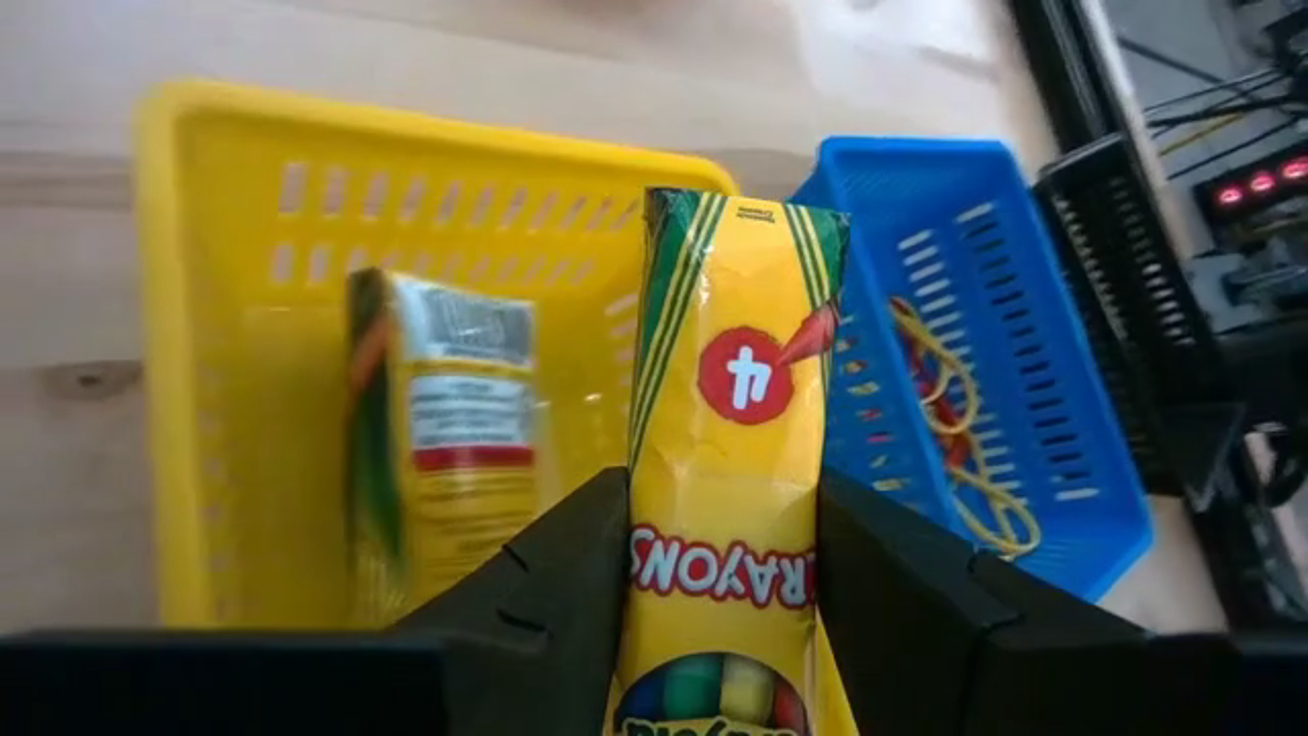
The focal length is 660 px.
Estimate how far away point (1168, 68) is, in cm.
358.6
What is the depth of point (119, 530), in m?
0.124
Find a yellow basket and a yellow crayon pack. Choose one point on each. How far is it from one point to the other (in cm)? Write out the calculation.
Yellow basket: at (297, 187), depth ≈ 11.5 cm
Yellow crayon pack: at (742, 262), depth ≈ 10.5 cm
Difference across the image ≈ 7.8 cm
Depth difference = 11.5 - 10.5 = 1.0 cm
Straight-line distance = √(difference across the image² + depth difference²) = √(7.8² + 1.0²) = 7.9 cm
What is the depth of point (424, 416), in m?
0.114
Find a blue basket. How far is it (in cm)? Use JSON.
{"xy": [951, 252], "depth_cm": 26.0}
